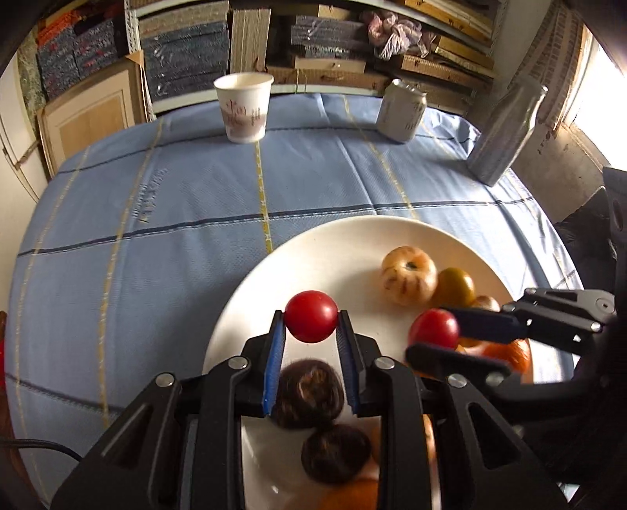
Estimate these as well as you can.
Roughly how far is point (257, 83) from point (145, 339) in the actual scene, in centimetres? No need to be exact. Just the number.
30
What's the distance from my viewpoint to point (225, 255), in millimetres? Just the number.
192
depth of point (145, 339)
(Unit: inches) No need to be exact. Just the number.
6
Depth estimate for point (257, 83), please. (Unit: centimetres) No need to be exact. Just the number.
24
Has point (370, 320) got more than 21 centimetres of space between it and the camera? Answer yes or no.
No.
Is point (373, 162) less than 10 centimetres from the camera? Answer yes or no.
No.
